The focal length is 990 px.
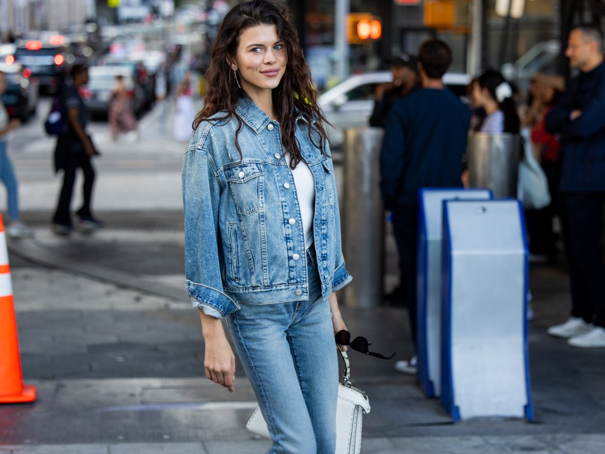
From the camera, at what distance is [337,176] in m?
16.8

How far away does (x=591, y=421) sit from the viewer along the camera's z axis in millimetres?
4931

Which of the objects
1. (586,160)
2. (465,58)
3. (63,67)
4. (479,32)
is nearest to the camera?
(586,160)

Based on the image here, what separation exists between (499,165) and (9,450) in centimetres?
387

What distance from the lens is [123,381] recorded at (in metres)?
5.51

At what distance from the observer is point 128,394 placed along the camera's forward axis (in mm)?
5285

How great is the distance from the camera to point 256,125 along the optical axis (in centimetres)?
295

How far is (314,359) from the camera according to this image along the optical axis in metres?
3.01

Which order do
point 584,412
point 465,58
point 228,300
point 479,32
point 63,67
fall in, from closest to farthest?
point 228,300 < point 584,412 < point 479,32 < point 465,58 < point 63,67

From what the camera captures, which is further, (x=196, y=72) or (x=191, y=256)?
(x=196, y=72)

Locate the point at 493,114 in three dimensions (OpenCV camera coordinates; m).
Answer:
(1.49, -0.88, 7.76)

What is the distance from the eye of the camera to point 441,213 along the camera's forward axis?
203 inches

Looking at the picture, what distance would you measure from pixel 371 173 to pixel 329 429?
15.2 ft

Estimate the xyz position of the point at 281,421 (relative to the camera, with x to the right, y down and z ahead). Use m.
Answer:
(-0.06, 0.57, 2.93)

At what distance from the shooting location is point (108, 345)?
6.34 m

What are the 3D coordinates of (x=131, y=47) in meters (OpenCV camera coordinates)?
(-11.35, -11.89, 65.59)

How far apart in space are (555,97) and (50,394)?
593cm

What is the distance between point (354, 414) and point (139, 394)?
2315 millimetres

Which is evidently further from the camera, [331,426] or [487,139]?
[487,139]

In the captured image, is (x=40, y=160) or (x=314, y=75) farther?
(x=314, y=75)

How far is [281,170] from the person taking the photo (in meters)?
2.92

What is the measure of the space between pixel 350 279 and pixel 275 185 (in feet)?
1.53

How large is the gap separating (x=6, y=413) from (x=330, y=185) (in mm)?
2604
